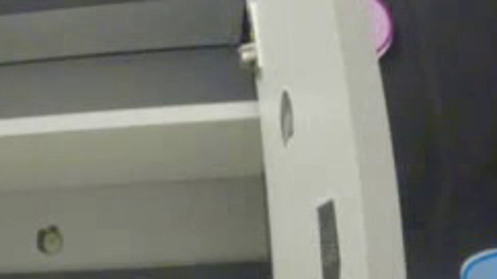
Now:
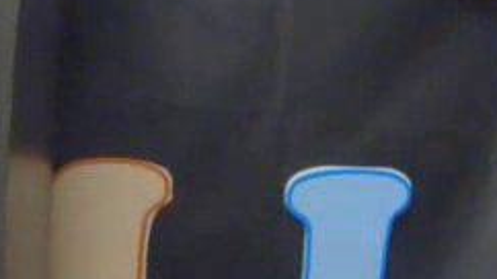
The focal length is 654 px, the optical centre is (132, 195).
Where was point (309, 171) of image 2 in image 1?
[476, 256]
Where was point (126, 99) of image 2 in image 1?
hidden
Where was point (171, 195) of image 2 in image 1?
out of view
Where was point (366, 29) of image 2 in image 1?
out of view
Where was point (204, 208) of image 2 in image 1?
out of view
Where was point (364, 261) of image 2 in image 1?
out of view
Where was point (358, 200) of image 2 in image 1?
out of view
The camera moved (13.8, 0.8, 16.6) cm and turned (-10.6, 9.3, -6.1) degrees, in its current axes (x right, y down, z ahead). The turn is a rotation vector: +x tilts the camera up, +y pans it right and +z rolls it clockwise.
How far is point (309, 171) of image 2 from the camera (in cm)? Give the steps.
Same point in image 1: (476, 256)
Lens distortion: too large to triangulate
Depth ≈ 76.1 cm
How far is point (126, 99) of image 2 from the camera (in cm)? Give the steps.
Same point in image 1: hidden, so can't triangulate
Depth ≈ 73.0 cm
